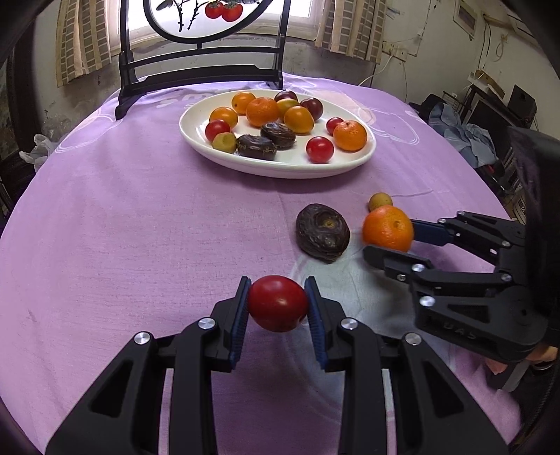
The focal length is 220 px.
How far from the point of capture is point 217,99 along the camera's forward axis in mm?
286

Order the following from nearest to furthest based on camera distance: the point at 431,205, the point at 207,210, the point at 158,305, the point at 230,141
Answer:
the point at 158,305
the point at 207,210
the point at 230,141
the point at 431,205

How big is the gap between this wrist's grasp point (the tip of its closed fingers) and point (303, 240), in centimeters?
4.2

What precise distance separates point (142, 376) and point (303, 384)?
96 millimetres

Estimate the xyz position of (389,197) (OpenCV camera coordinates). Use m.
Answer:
(0.112, -0.033, 0.192)

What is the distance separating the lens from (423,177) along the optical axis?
0.874ft

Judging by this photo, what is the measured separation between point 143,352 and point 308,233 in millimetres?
127

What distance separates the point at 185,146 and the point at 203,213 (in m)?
0.122

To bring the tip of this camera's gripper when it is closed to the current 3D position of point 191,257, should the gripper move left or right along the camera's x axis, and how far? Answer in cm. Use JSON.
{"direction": "left", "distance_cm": 6.3}

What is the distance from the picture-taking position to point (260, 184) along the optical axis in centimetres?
20.6

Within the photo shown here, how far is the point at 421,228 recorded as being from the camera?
14.9 centimetres

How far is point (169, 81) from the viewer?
34.1cm

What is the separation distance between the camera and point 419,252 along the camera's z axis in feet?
0.587

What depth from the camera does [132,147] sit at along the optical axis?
0.229 m

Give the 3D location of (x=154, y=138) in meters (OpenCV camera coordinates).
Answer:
(-0.170, -0.128, 0.244)

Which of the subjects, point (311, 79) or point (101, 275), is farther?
point (311, 79)

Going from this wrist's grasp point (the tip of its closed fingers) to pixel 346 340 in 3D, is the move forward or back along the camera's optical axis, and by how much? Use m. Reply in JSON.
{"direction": "back", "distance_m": 0.059}

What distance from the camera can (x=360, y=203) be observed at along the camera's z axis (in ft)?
0.687

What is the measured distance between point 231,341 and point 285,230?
115mm

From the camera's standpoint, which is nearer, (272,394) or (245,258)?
(272,394)

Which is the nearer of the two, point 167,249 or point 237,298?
point 237,298

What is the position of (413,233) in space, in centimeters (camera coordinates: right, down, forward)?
(11.5, 0.3, 15.6)

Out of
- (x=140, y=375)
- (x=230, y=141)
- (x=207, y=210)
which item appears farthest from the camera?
(x=230, y=141)

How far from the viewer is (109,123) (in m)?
0.283

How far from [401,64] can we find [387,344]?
56.30 inches

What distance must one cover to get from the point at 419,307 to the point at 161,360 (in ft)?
0.387

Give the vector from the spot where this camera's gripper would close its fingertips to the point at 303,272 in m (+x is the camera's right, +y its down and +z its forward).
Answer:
(0.020, -0.004, 0.025)
